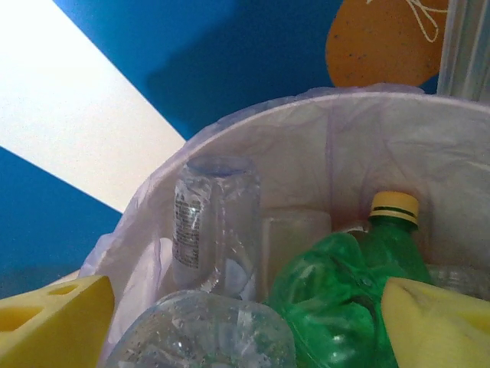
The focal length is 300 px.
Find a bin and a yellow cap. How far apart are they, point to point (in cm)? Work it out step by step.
Bin: pixel (325, 149), depth: about 19.8 cm
Yellow cap: pixel (399, 205), depth: about 20.2 cm
Difference in the image plane: about 6.3 cm
Depth difference = 20.2 - 19.8 = 0.4 cm
Straight-line distance = sqrt(difference in the image plane^2 + depth difference^2) = sqrt(6.3^2 + 0.4^2) = 6.3 cm
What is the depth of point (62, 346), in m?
0.070
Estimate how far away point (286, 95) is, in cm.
27.5
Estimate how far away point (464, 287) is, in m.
0.205
